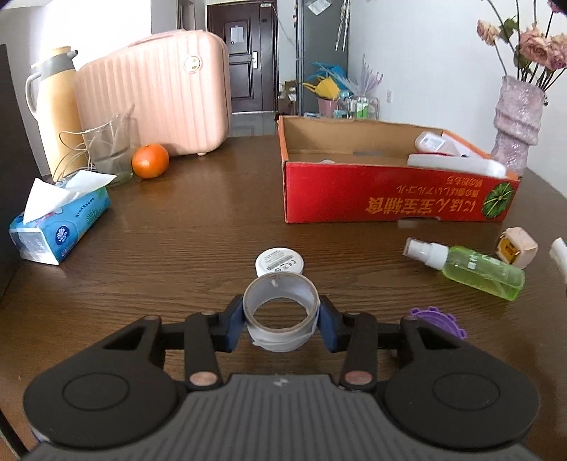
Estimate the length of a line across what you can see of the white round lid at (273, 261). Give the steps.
Actual size ≈ 4.1 cm
Edges: (255, 263), (303, 259)
Apparent size = sqrt((303 - 255)^2 + (263 - 259)^2) = 48 px
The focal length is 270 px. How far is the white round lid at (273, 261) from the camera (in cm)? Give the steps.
Depth = focal length * actual size / apparent size = 270 * 4.1 / 48 = 23.1 cm
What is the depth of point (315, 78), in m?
2.394
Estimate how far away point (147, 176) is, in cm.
38.7
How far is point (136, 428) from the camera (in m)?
0.037
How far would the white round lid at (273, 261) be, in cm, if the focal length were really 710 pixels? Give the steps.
Depth = focal length * actual size / apparent size = 710 * 4.1 / 48 = 60.6 cm
